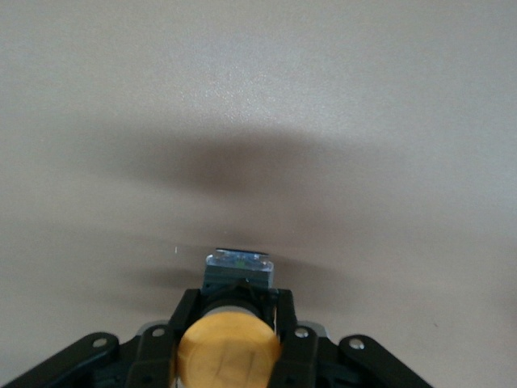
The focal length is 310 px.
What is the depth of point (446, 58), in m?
0.17
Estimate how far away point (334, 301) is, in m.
0.20
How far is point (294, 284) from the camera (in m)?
0.19
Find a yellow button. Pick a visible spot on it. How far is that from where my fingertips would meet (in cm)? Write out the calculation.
Where the fingertips would meet: pixel (239, 309), depth ≈ 16.4 cm
Yellow button: pixel (229, 349), depth ≈ 10.7 cm
Ahead = object depth - fingertip depth = 10.7 - 16.4 = -5.7 cm
Right of the fingertips ≈ 0.0 cm
Down from the fingertips ≈ -0.7 cm
Straight-line distance = √(ahead² + right² + down²) = √((-5.7)² + 0.0² + (-0.7)²) = 5.7 cm
